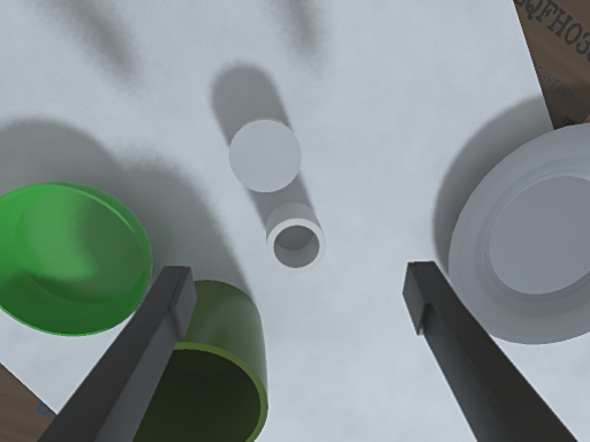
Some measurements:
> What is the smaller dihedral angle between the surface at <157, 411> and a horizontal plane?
88 degrees
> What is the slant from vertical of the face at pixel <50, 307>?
22 degrees
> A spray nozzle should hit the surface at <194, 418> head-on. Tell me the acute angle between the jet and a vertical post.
87 degrees
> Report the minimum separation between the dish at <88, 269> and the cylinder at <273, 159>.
58 millimeters
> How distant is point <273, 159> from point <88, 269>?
128 millimeters
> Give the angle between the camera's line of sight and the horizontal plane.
71 degrees
